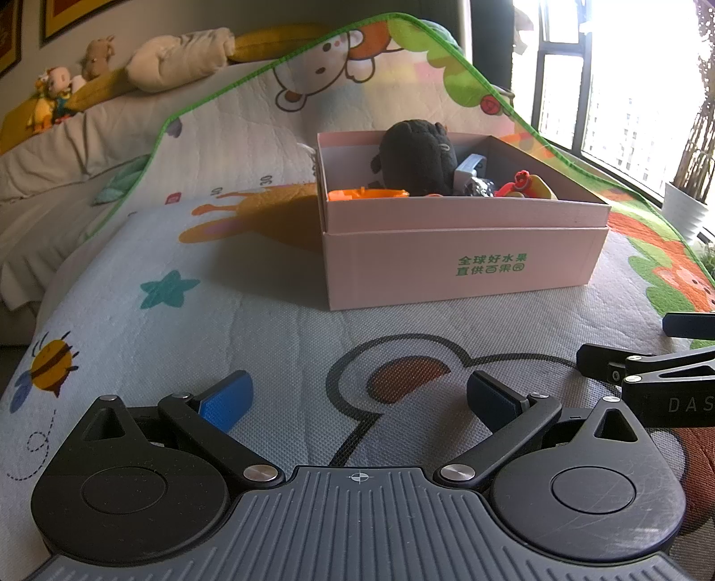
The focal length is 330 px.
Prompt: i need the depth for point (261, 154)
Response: ~59.4 cm

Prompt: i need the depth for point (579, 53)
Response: ~172.4 cm

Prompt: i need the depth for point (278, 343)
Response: ~17.4 cm

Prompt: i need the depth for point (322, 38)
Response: ~47.9 cm

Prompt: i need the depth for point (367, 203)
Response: ~15.6 cm

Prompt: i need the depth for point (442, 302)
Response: ~20.0 cm

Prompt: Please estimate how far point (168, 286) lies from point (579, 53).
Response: ~314.4 cm

